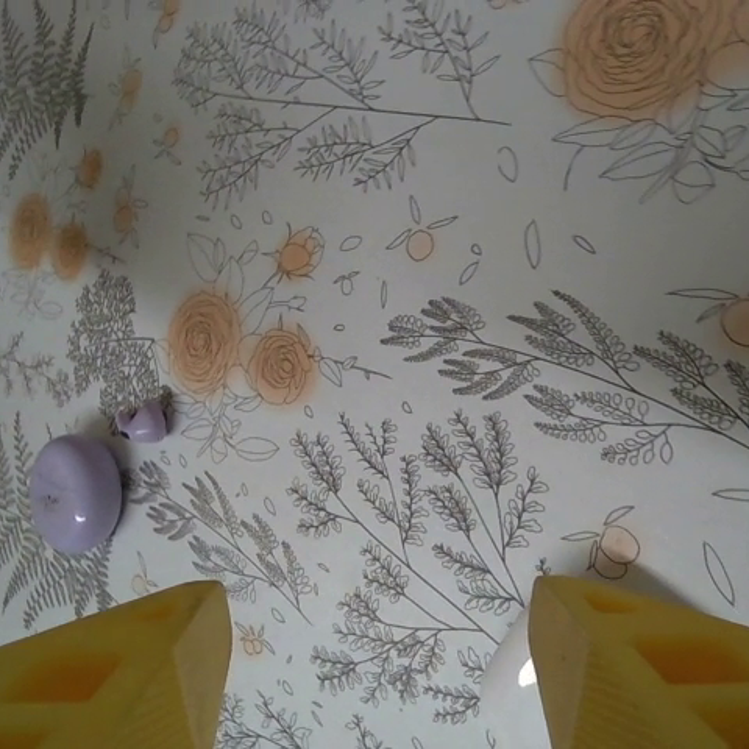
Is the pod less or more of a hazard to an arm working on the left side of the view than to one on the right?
more

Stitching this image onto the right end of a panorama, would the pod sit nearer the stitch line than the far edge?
yes

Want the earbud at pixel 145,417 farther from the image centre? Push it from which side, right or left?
right

